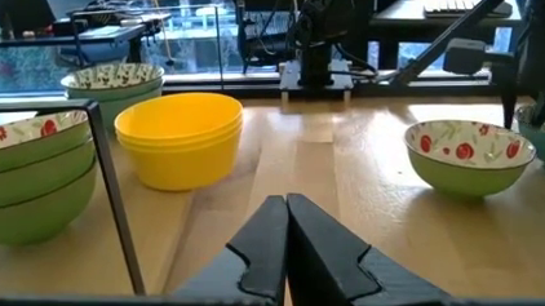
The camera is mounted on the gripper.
Q1. the depth at the point at 282,221? In m, please.
A1. 0.087 m

Q2. What is the distance between the camera and the point at 16,138? In m, please.
A2. 0.337 m

Q3. Which lies at the greater depth: the point at 428,94 or the point at 444,1?
A3. the point at 444,1

Q4. So which is further, the point at 132,146 or the point at 118,23?
A4. the point at 118,23

Q5. How long would a straight line from the point at 16,138 to the point at 282,221 be? In m, please.
A5. 0.333 m

Q6. Estimate how far from the lens the point at 138,16 is. In m, please.
A6. 2.212 m

